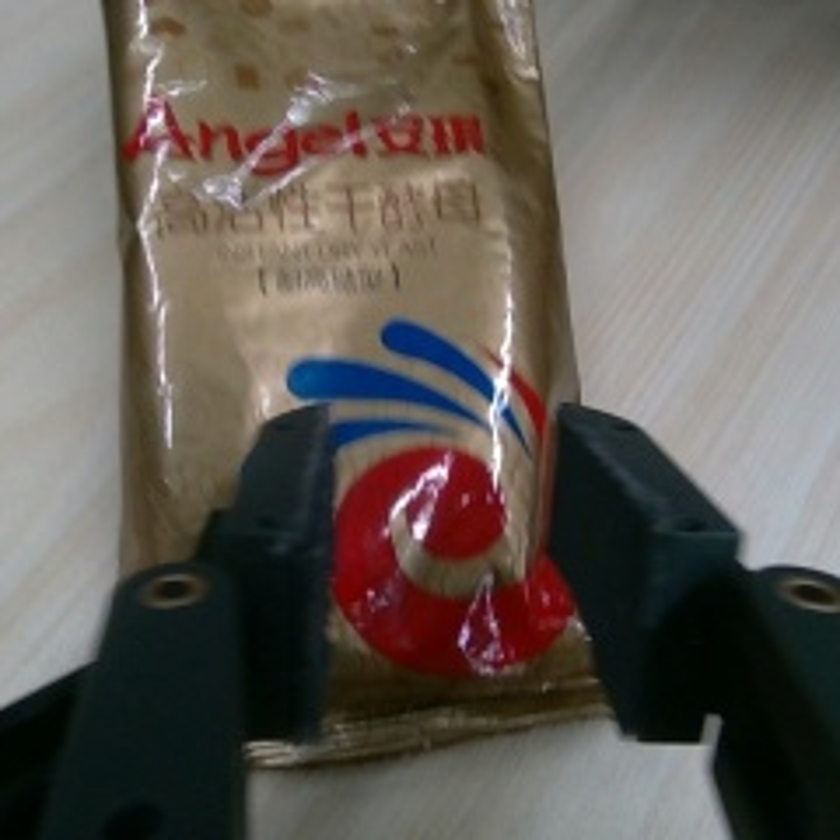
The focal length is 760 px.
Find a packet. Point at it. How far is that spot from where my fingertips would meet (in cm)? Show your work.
Where the fingertips would meet: at (447, 463), depth ~ 11.2 cm
Packet: at (344, 264), depth ~ 13.3 cm
Forward = object depth - fingertip depth = 13.3 - 11.2 = 2.1 cm
Right of the fingertips ~ -1.6 cm
Down from the fingertips ~ -3.4 cm
Total distance = sqrt(forward**2 + right**2 + down**2) = sqrt(2.1**2 + (-1.6)**2 + (-3.4)**2) = 4.3 cm
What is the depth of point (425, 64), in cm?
14.5
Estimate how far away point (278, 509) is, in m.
0.076
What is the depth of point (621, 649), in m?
0.081
